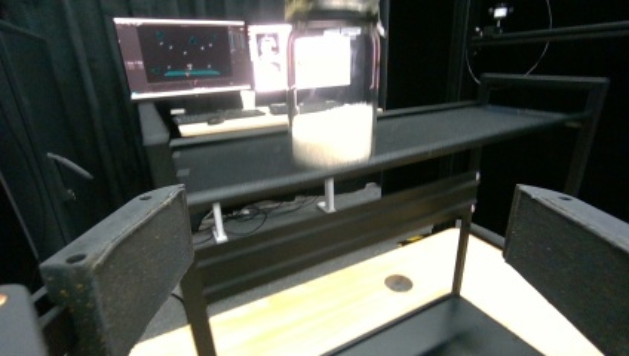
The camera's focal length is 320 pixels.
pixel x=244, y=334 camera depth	0.45 metres
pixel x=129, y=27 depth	1.60 metres
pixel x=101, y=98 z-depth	1.79 metres
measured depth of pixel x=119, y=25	1.57 metres
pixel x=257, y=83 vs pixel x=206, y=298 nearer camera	pixel x=206, y=298
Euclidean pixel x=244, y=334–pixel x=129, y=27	1.71 metres
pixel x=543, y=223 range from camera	0.08 metres
